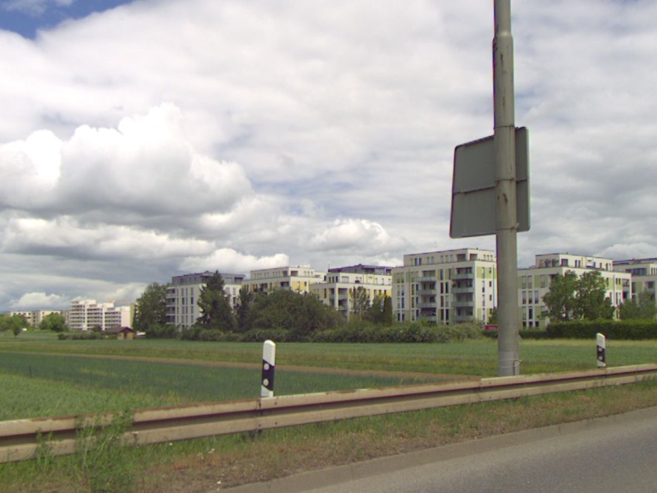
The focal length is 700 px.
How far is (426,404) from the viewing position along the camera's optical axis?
28.5 ft

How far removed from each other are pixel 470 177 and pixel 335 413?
5.62 meters

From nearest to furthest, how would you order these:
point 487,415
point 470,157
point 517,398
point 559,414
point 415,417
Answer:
point 415,417 < point 487,415 < point 559,414 < point 517,398 < point 470,157

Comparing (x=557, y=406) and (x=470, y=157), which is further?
(x=470, y=157)

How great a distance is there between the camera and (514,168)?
10.7 metres

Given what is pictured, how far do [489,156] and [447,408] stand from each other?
4435mm

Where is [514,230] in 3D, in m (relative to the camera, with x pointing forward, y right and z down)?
(10.69, 2.69, -0.20)

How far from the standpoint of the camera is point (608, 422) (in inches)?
390

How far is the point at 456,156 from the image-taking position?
39.7 ft

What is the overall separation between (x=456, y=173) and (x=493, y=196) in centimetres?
88

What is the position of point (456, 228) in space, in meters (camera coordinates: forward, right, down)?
(11.94, 2.07, -0.27)

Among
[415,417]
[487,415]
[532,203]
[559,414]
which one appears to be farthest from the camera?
[532,203]

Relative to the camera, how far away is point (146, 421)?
58.3ft

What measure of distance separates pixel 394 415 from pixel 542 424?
2.04m

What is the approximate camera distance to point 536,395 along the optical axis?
404 inches

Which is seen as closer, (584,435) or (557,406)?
(584,435)

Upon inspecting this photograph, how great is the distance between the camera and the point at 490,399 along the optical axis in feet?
31.3

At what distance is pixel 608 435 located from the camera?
9.06 meters

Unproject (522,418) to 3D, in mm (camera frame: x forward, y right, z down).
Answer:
(8695, 2328, 2023)

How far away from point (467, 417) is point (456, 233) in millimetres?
4198

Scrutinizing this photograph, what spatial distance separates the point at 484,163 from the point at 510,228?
4.57 ft

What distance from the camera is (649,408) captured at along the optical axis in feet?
36.7

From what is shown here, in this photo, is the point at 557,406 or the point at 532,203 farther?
the point at 532,203
